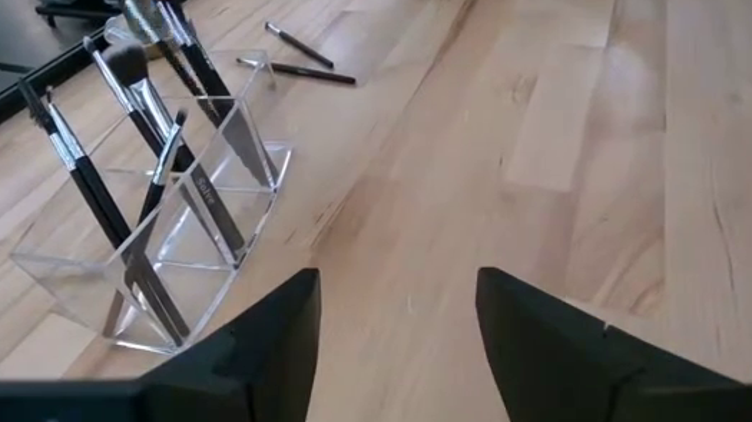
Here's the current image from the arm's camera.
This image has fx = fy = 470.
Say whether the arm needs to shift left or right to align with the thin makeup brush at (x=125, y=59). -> left
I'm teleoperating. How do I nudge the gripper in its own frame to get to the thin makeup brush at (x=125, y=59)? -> left by 5.8 in, up by 1.9 in, forward by 7.2 in
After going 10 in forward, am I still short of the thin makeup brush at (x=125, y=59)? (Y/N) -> N
